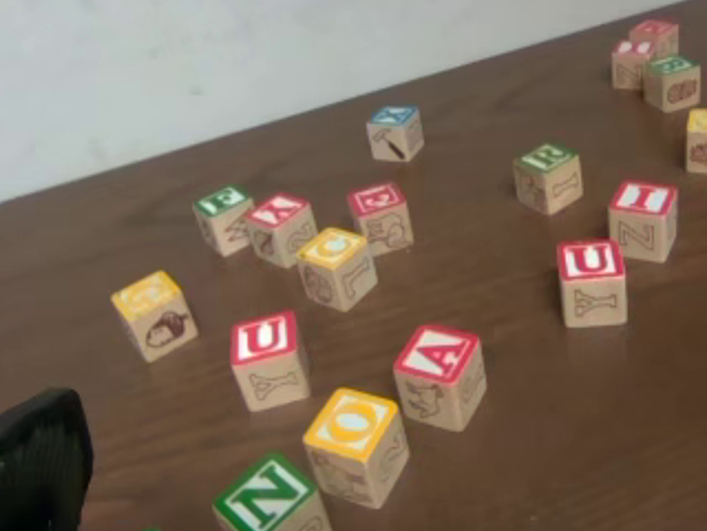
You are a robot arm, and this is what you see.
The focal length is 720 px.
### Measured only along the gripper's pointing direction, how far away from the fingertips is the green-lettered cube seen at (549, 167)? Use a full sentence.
Along the tool axis, the green-lettered cube seen at (549, 167) sits beyond the tool tip by 0.317 m.

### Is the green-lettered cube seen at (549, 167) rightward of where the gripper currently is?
yep

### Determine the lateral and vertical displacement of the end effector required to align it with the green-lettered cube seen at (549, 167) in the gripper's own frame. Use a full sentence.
The alignment correction needed for the green-lettered cube seen at (549, 167) in the gripper frame is 0.071 m to the right and 0.112 m down.

